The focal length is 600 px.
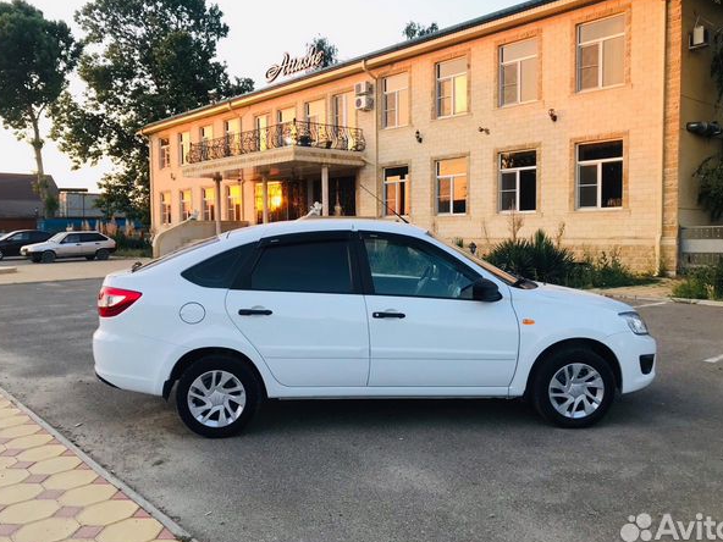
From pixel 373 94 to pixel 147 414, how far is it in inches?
819

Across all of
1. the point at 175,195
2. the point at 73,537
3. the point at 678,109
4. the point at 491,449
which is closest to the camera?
the point at 73,537

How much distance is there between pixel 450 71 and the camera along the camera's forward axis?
71.6ft

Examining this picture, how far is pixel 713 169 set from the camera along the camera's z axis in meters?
16.5

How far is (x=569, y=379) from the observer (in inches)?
191

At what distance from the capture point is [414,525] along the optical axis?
332cm

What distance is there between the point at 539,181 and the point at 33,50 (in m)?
46.4

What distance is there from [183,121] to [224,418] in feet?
110

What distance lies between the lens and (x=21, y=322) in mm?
10983

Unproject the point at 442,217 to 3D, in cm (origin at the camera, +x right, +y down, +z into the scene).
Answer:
(299, -196, 2217)

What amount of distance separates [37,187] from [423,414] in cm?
5144

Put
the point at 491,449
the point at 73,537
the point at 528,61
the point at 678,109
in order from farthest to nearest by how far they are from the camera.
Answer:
the point at 528,61
the point at 678,109
the point at 491,449
the point at 73,537

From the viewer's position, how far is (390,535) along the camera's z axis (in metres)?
3.21

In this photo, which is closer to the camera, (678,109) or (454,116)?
(678,109)

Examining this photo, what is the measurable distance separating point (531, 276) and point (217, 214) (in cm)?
1814

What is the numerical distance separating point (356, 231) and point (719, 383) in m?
4.21

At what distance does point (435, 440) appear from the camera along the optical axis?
466 centimetres

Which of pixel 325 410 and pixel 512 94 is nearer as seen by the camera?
pixel 325 410

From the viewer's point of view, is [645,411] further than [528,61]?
No

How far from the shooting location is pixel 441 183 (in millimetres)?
22471

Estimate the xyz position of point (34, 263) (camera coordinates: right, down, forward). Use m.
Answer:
(-17.20, -0.42, 31.66)

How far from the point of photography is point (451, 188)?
22.1 m

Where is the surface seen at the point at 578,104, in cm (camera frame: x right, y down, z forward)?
(653, -502, 1814)
